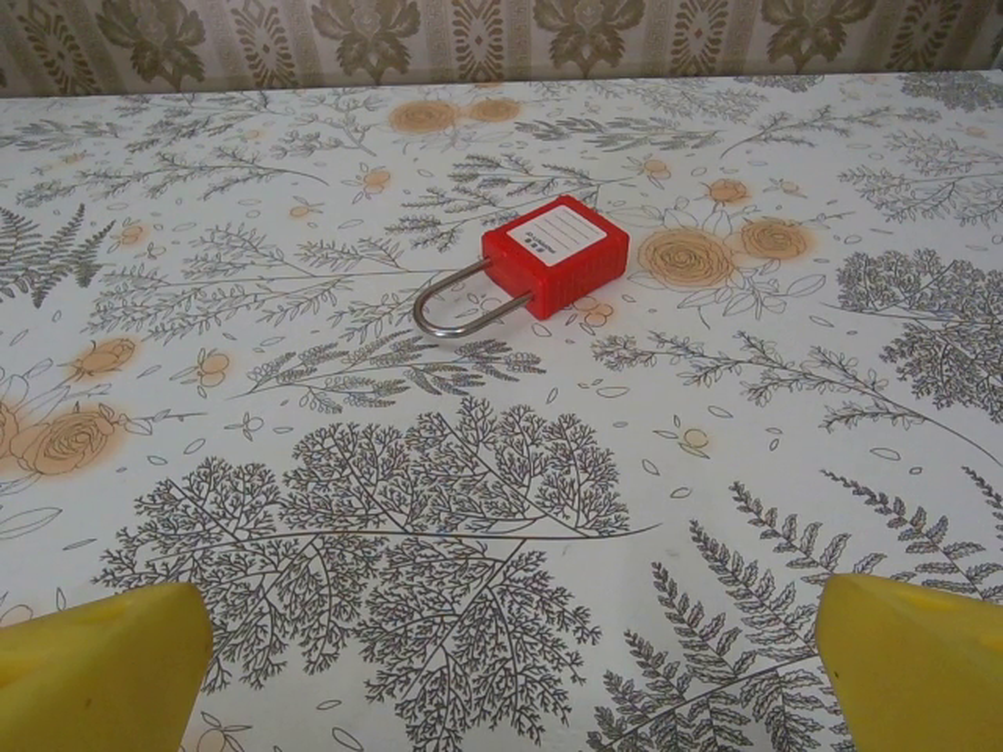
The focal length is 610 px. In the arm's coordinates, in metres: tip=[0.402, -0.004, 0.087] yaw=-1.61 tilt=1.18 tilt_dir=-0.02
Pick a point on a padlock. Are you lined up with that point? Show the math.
Padlock: pixel (555, 254)
Spot straight below the gripper: (525, 726)
Error right in the picture ≈ 0.017 m
Error up in the picture ≈ 0.154 m
Picture right, in the arm's axes = (cos(yaw), sin(yaw)) = (cos(-1.61), sin(-1.61)) = (-0.039, -0.999)
Picture up, in the arm's axes = (-sin(yaw), cos(yaw)) = (0.999, -0.039)
Move = error right × picture right + error up × picture up = 0.017 × (-0.039, -0.999) + 0.154 × (0.999, -0.039) = (0.153, -0.023) m
New position = tip + move = (0.402, -0.004) + (0.153, -0.023) = (0.555, -0.027) m
Distance to move = √(0.153² + (-0.023)²) = 0.155 m
Lined up (within 0.02 m)? 0.155 ≥ 0.02, so no
